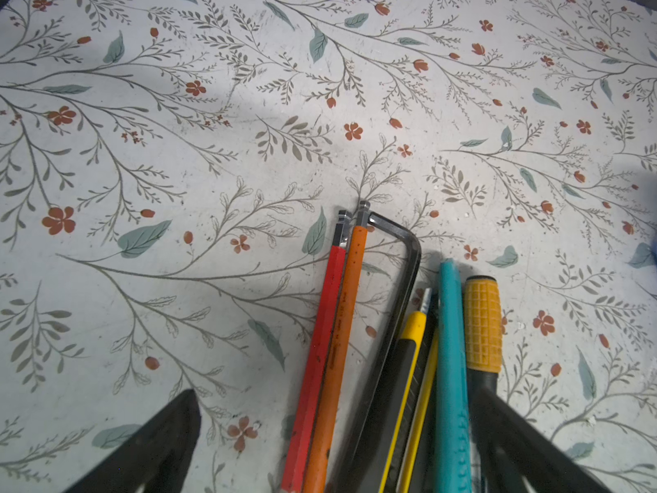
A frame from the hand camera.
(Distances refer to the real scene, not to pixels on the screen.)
Point (14,335) and point (441,193) sit about 11in from each other.
Relative to the camera, point (441,193) sits at a depth of 9in.
The depth at point (14,335) is 6in.
Point (485,192) sits 9in from the camera.
Weighing point (174,130) against point (373,360) for camera distance, the nearer is point (373,360).
From the look of it, point (430,136) is 9in from the camera.
Point (9,104) has a depth from the camera of 8in.
